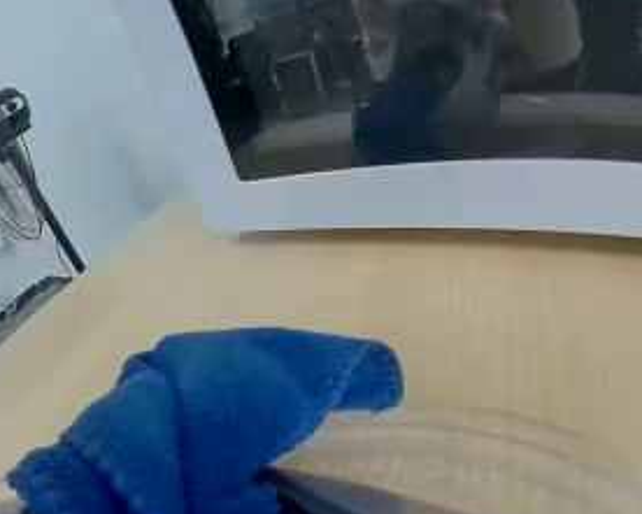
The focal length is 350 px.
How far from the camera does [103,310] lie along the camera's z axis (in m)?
0.24

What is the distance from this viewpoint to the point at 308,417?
0.10 metres

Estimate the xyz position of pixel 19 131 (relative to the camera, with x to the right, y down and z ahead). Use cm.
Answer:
(-89.4, -43.4, 81.5)

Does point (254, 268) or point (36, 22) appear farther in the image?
point (36, 22)

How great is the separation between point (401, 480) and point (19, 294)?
2.77m

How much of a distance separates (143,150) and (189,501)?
4.360 ft

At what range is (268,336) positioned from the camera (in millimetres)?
112

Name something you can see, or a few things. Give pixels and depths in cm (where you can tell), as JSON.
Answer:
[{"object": "glass turntable plate", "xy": [550, 470]}, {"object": "bunched blue cloth", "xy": [201, 461], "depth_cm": 8.0}]

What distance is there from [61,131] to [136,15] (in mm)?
1485

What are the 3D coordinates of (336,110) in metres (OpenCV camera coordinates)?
(0.011, -0.080, 0.195)

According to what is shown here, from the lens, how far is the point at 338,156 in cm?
21.0

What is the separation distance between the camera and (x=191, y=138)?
0.742 feet

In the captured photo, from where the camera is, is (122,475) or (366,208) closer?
(122,475)

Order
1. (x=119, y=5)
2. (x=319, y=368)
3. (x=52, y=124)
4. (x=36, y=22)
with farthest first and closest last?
1. (x=52, y=124)
2. (x=36, y=22)
3. (x=119, y=5)
4. (x=319, y=368)

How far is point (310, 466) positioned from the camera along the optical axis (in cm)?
11.7

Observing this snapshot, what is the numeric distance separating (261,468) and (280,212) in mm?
179

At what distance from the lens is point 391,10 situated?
6.22 inches

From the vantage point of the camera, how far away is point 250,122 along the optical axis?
0.21 metres
